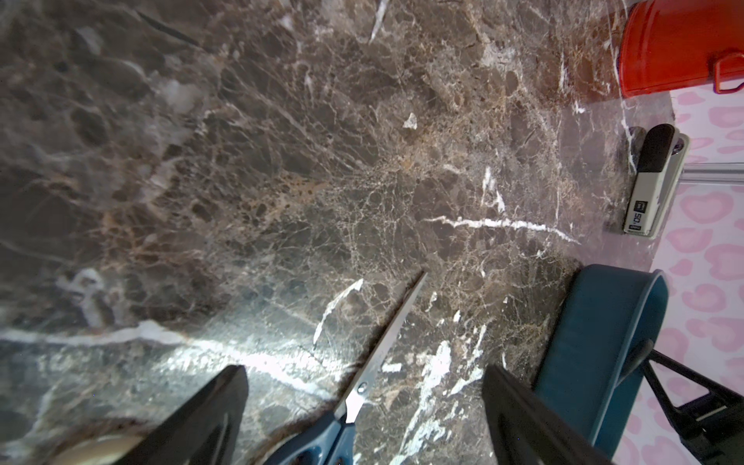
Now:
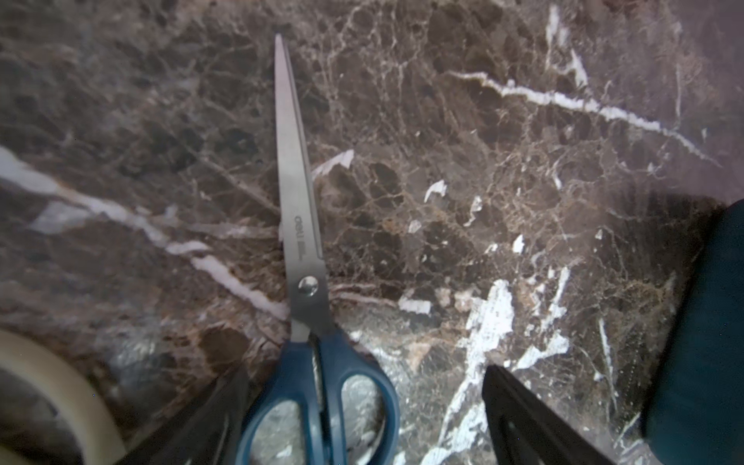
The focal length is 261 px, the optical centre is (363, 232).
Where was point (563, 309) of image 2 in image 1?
[481, 351]
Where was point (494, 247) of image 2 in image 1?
[442, 321]
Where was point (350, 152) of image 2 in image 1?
[361, 280]
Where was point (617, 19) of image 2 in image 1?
[524, 167]
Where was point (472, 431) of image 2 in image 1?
[420, 440]
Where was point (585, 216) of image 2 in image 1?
[498, 290]
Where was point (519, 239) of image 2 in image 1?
[458, 313]
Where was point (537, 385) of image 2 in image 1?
[462, 402]
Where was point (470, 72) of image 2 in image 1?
[436, 217]
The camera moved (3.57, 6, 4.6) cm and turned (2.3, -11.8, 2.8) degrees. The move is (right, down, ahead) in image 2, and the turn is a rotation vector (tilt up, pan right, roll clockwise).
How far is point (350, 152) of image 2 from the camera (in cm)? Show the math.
In image 1: (361, 280)
Lens distortion: small
Corrected for the turn = (361, 280) rotated by (-2.3, 11.8, -2.8) degrees = (418, 291)
Shift in y = 291 - 152 = 139 px
Pixels from centre = 291 - 232 = 59 px
Depth = (focal length * move down - pixels from centre * move ahead) / shift = (261 * 6 - 59 * 4.6) / 139 = (1566 - 271.4) / 139 = 1294.6 / 139 = 9.3 cm
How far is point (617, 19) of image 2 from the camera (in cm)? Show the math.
In image 1: (524, 167)
Lens distortion: small, but non-square pixels can throw off triangulation
Depth: about 14.4 cm
